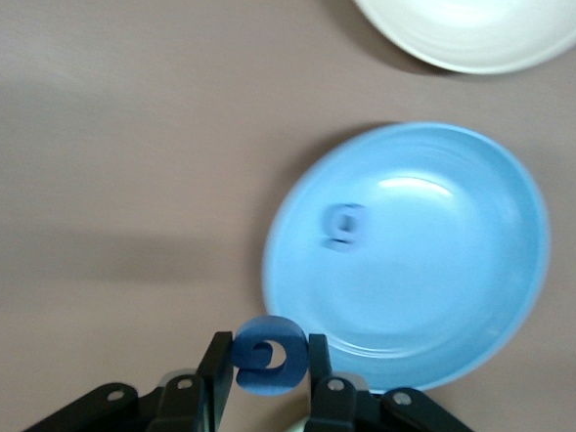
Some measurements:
### Which sits closer to the camera, the blue letter seen at (268,355) or the spot at (171,206), in this frame?
The blue letter seen at (268,355).

### How far is the spot at (22,391) from where the picture was taken, in cm?
28 cm.

### How far away does the spot at (499,113) sit from the point where this was shot, in cm?
26 cm.

### How far away does the spot at (437,130) sit from the point where this was shot, in cm?
23 cm.

### is the spot at (352,337) closer than 60 cm to the camera
(Y/N)
Y.

